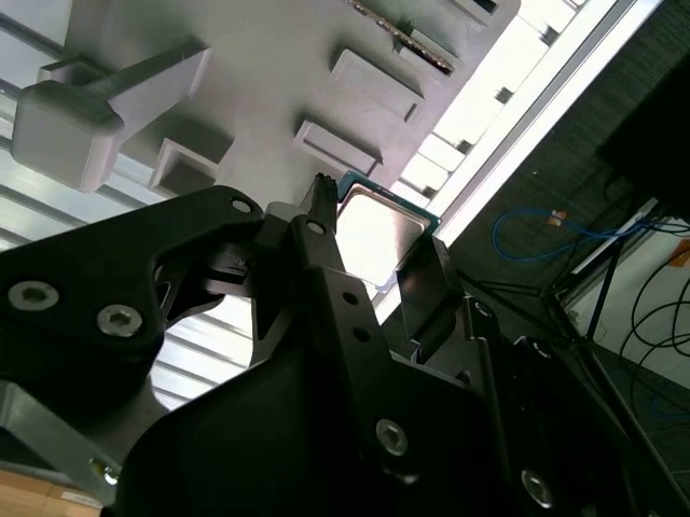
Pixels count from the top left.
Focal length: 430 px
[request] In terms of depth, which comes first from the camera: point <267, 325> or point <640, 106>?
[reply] It looks like point <267, 325> is nearer.
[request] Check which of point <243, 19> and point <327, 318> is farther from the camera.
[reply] Farther: point <243, 19>
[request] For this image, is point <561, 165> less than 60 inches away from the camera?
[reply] Yes.
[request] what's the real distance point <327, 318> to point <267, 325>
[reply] roughly 1.2 inches
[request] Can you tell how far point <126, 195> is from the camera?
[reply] Estimated at 12.4 inches.
